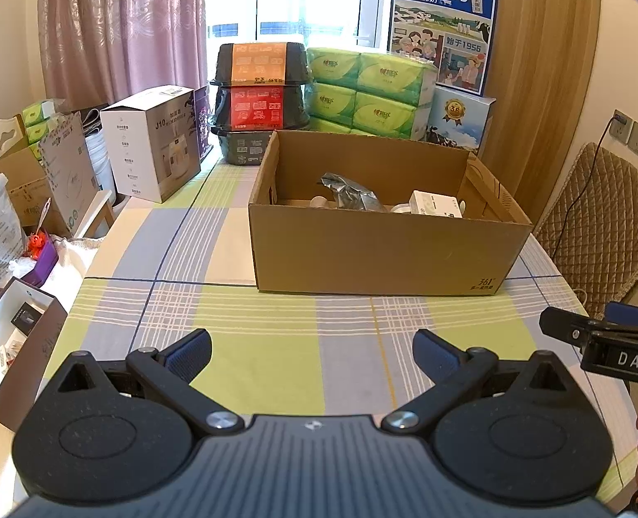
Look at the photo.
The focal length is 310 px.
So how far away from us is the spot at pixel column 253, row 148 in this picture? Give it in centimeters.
57.9 centimeters.
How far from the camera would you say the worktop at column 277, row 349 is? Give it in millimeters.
319 millimeters.
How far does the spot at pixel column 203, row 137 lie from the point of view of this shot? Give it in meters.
0.592 meters.
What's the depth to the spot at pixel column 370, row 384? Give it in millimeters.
295 millimeters.
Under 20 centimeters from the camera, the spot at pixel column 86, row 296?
No.
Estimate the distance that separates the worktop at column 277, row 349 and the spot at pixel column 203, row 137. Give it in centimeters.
49.4 centimeters.
